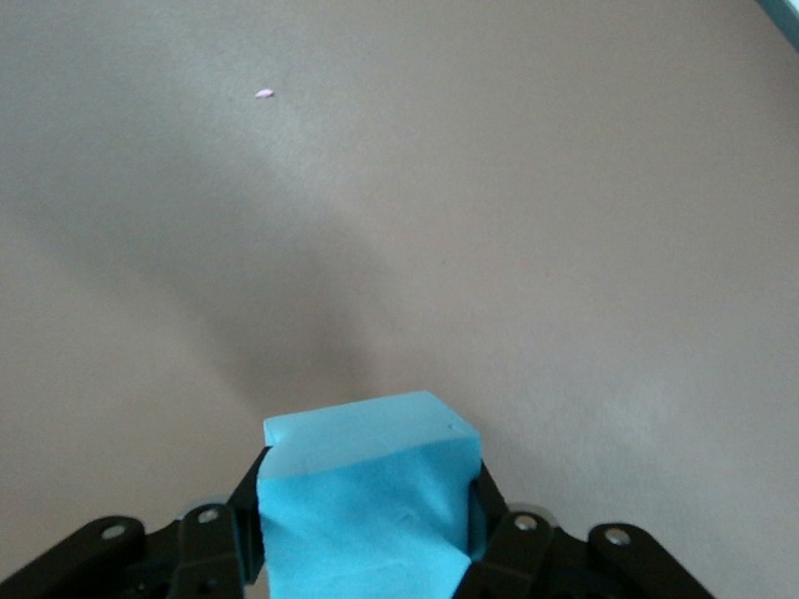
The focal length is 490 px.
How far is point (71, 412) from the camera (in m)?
0.26
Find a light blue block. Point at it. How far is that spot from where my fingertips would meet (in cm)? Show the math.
Where the fingertips would meet: pixel (373, 487), depth ≈ 16.4 cm
Light blue block: pixel (365, 481), depth ≈ 12.6 cm
Ahead = object depth − fingertip depth = 12.6 − 16.4 = -3.8 cm
Right of the fingertips ≈ 0.0 cm
Down from the fingertips ≈ -1.6 cm
Total distance = √(ahead² + right² + down²) = √((-3.8)² + 0.0² + (-1.6)²) = 4.1 cm
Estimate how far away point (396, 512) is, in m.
0.13
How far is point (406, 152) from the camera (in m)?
0.24
